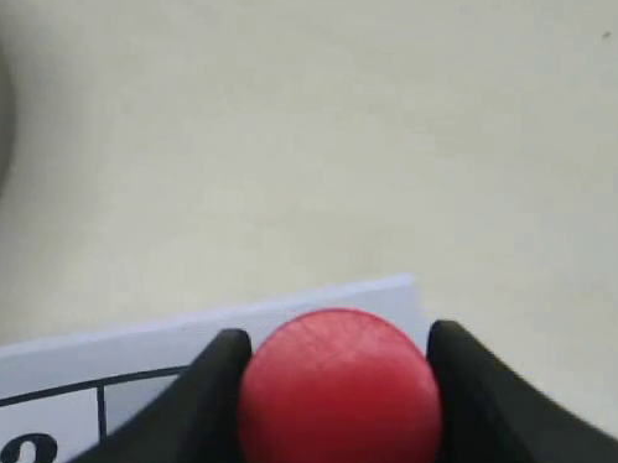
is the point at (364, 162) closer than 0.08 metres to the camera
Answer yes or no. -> No
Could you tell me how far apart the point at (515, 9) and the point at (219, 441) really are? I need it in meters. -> 0.19 metres
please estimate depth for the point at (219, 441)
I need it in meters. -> 0.09 metres
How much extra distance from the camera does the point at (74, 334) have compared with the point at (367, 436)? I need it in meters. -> 0.10 metres
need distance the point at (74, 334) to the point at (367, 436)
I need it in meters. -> 0.13 metres
